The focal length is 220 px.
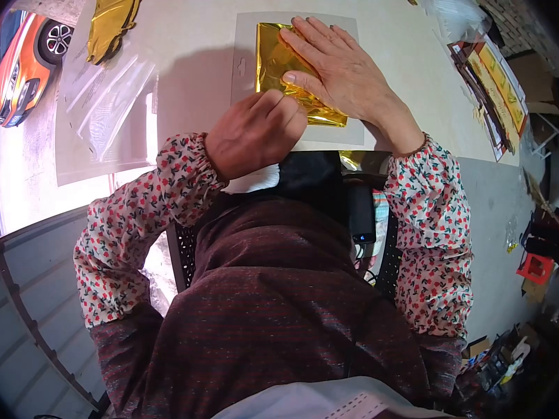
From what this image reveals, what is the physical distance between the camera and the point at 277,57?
0.701ft

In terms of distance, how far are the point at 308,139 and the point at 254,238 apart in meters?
0.17

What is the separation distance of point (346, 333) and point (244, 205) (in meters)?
0.30

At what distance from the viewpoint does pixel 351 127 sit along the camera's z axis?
0.24 metres

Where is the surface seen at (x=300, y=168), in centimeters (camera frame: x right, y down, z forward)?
(4.4, -8.3, 43.1)

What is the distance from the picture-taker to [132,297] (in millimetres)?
193

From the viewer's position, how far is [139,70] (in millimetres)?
218

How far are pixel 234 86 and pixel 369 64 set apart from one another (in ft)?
0.55

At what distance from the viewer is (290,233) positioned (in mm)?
328

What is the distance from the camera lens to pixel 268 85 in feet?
0.73

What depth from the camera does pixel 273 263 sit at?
0.998 ft

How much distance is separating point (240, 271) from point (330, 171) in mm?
277

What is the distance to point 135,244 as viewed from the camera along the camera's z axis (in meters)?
0.21

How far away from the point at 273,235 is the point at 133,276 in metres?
0.21

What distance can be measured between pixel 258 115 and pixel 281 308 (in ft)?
0.64

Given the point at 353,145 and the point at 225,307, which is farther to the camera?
the point at 353,145

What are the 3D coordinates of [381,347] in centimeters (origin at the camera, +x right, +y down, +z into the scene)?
(10.8, 14.4, 17.2)

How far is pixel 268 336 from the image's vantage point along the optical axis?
7.93 inches

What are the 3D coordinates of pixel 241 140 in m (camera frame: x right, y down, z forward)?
(-0.033, -0.061, 0.181)
